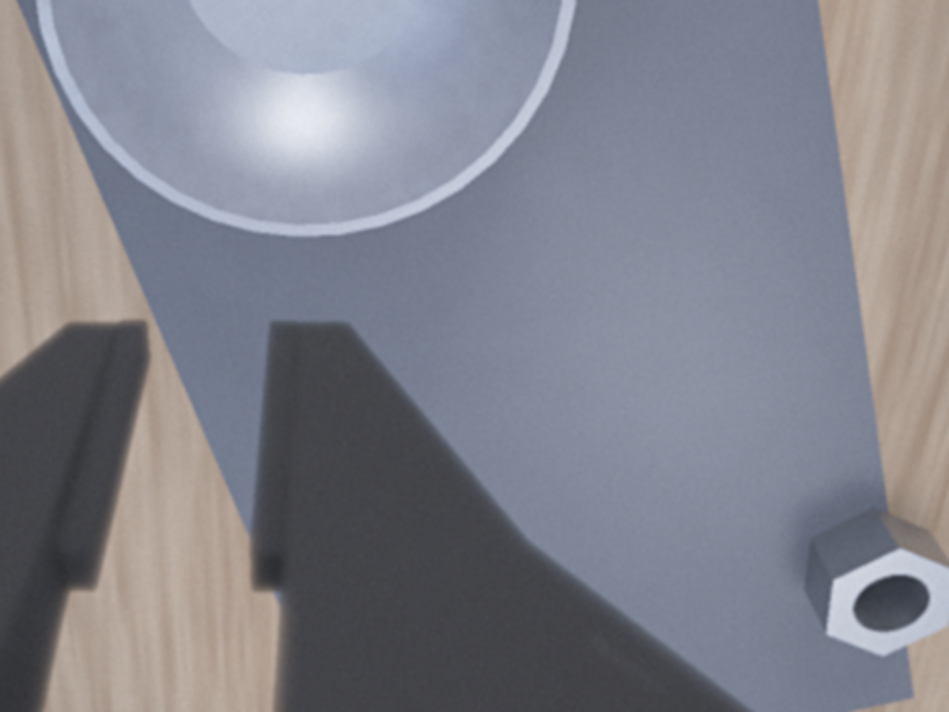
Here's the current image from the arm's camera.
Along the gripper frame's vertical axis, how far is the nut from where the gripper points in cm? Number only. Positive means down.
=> 24.5
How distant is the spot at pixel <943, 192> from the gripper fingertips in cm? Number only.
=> 31.4
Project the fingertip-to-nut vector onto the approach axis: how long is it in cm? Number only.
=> 22.0
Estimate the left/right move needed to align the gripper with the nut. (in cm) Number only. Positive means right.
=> 19.4
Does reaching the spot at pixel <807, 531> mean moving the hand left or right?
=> right
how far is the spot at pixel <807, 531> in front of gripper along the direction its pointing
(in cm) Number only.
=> 22.8
